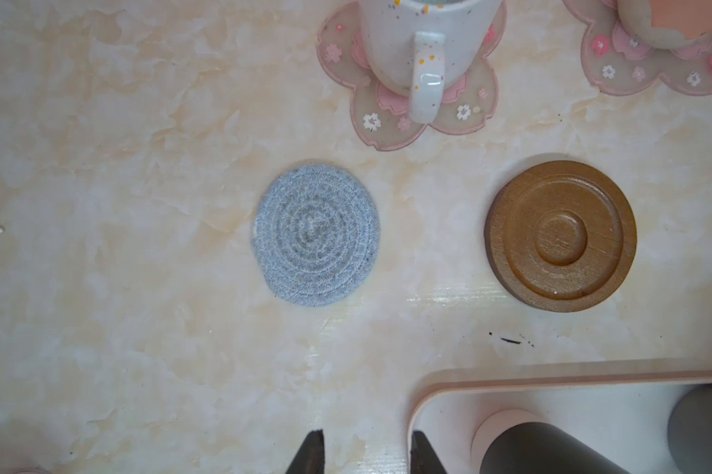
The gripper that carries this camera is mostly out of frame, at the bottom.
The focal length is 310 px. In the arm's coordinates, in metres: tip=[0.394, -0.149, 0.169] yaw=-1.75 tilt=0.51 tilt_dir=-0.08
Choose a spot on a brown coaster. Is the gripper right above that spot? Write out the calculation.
Brown coaster: pixel (561, 227)
Where the gripper would land: (374, 345)
Error right in the image ≈ 0.147 m
Error up in the image ≈ 0.088 m
Image right, in the arm's axes = (cos(yaw), sin(yaw)) = (cos(-1.75), sin(-1.75)) = (-0.178, -0.984)
Image up, in the arm's axes = (-sin(yaw), cos(yaw)) = (0.984, -0.178)
Move = error right × image right + error up × image up = 0.147 × (-0.178, -0.984) + 0.088 × (0.984, -0.178) = (0.060, -0.160) m
Target = tip + move = (0.394, -0.149) + (0.060, -0.160) = (0.454, -0.309) m
Distance to move = √(0.060² + (-0.160)²) = 0.171 m
Lined up (within 0.02 m)? 0.171 ≥ 0.02, so no
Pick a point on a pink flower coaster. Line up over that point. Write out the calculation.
Pink flower coaster: pixel (386, 130)
Where the gripper would land: (374, 345)
Error right in the image ≈ 0.012 m
Error up in the image ≈ 0.165 m
Image right, in the arm's axes = (cos(yaw), sin(yaw)) = (cos(-1.75), sin(-1.75)) = (-0.178, -0.984)
Image up, in the arm's axes = (-sin(yaw), cos(yaw)) = (0.984, -0.178)
Move = error right × image right + error up × image up = 0.012 × (-0.178, -0.984) + 0.165 × (0.984, -0.178) = (0.160, -0.041) m
Target = tip + move = (0.394, -0.149) + (0.160, -0.041) = (0.554, -0.190) m
Distance to move = √(0.160² + (-0.041)²) = 0.165 m
Lined up before the move (within 0.02 m)? 0.165 ≥ 0.02, so no
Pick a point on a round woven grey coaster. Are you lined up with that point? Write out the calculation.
Round woven grey coaster: pixel (315, 225)
Where the gripper would land: (374, 345)
Error right in the image ≈ -0.046 m
Error up in the image ≈ 0.091 m
Image right, in the arm's axes = (cos(yaw), sin(yaw)) = (cos(-1.75), sin(-1.75)) = (-0.178, -0.984)
Image up, in the arm's axes = (-sin(yaw), cos(yaw)) = (0.984, -0.178)
Move = error right × image right + error up × image up = -0.046 × (-0.178, -0.984) + 0.091 × (0.984, -0.178) = (0.098, 0.029) m
Target = tip + move = (0.394, -0.149) + (0.098, 0.029) = (0.492, -0.120) m
Distance to move = √(0.098² + 0.029²) = 0.102 m
Lined up (within 0.02 m)? 0.102 ≥ 0.02, so no
